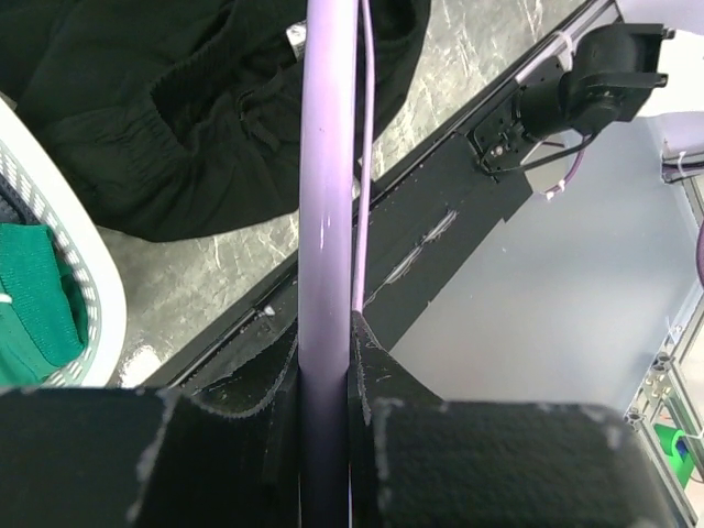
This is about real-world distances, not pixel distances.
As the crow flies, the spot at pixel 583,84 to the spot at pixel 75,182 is 17 inches.
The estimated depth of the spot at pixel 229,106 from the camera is 12 inches.
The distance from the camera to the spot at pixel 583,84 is 16 inches.
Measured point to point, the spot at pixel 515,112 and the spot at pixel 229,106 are 14 inches apart.
